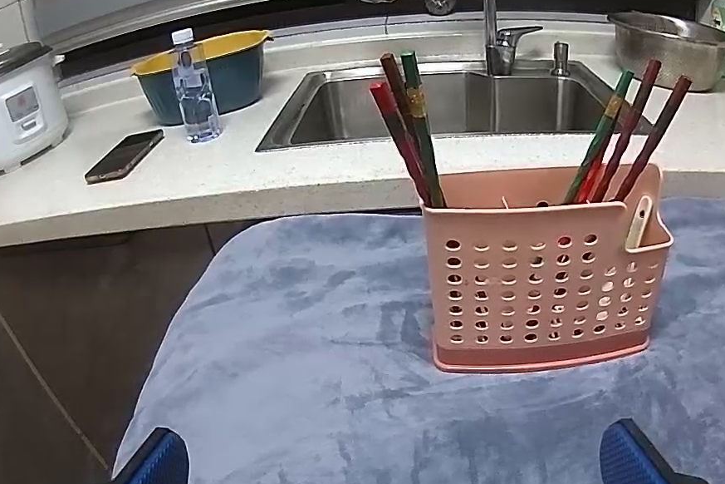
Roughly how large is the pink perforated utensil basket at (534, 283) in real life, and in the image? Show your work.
Physical size ≈ 15.6 cm
Edges: (543, 167), (557, 367)
Size in the image = √((557 - 543)² + (367 - 167)²) = 200 px
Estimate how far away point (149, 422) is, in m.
0.386
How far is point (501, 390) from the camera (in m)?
0.379
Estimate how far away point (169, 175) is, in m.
0.656
